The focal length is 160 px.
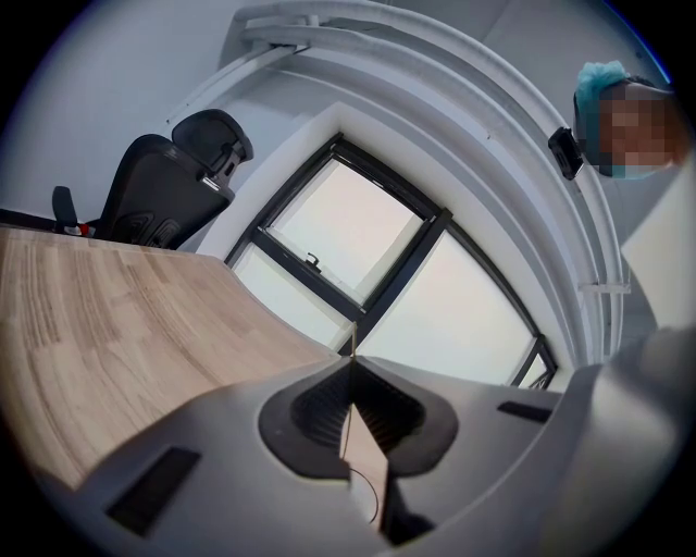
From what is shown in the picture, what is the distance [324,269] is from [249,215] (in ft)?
1.725

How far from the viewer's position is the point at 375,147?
83.8 centimetres

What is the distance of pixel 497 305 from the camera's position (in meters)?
1.022

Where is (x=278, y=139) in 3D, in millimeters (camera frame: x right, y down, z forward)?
(-334, -676, 618)

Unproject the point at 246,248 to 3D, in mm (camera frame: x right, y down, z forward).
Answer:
(-626, -189, 908)

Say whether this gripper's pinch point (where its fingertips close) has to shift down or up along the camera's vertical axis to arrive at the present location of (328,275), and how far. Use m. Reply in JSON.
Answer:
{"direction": "up", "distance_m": 0.073}

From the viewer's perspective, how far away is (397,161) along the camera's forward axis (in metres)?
0.845

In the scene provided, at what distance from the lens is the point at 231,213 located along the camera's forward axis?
66.1 centimetres

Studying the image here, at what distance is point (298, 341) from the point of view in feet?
1.713

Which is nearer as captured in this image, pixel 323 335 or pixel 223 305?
pixel 223 305

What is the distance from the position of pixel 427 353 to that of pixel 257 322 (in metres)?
1.047

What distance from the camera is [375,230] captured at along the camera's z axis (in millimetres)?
980

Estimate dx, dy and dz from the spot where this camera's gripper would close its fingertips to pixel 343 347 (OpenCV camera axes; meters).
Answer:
(-0.036, 0.327, 0.759)

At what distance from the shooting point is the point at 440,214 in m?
0.912

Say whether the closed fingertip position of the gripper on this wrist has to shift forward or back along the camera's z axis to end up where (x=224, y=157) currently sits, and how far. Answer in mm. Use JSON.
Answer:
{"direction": "forward", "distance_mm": 251}

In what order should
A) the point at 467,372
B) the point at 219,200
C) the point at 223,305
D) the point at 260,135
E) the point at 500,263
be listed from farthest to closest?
the point at 467,372
the point at 500,263
the point at 260,135
the point at 219,200
the point at 223,305

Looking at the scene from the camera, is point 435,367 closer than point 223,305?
No

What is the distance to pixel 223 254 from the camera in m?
0.787

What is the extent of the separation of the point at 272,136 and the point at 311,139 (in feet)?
0.741

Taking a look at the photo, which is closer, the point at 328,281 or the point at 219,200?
the point at 219,200

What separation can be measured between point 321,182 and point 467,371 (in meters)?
1.728

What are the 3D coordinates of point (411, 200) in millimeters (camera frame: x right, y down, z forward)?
(394, -488, 925)

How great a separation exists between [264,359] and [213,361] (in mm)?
124

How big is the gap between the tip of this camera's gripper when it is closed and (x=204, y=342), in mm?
321

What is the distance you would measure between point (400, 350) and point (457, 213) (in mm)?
947

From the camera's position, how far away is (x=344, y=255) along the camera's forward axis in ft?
3.203

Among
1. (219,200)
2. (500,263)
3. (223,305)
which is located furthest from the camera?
(500,263)
